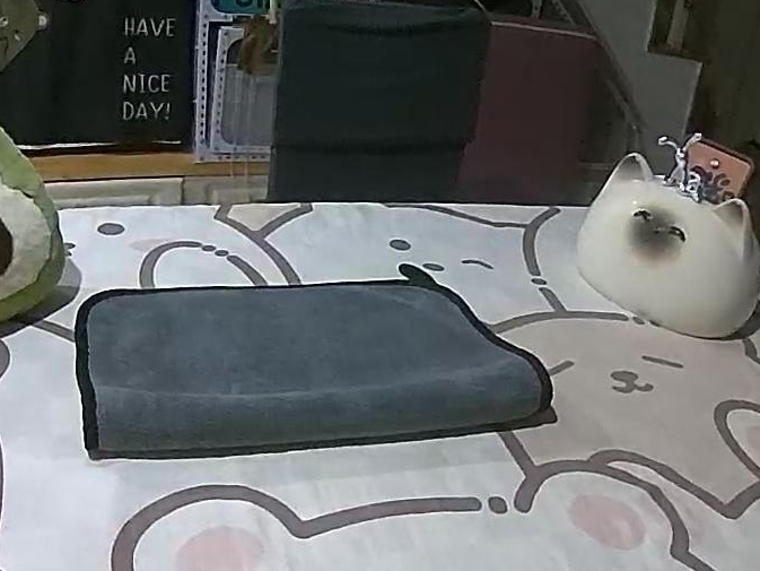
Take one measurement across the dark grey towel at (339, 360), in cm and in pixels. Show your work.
Actual size: about 28.9 cm
Edges: (79, 380), (515, 347)
Size in the image = sqrt((515 - 79)^2 + (380 - 347)^2) = 437 px
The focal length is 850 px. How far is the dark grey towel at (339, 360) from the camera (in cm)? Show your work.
Depth = focal length * actual size / size in the image = 850 * 28.9 / 437 = 56.2 cm
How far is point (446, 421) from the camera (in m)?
0.509
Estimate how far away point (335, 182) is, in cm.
141.8
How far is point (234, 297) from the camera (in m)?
0.612
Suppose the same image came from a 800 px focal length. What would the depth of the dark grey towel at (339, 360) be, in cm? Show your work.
Depth = focal length * actual size / size in the image = 800 * 28.9 / 437 = 52.9 cm
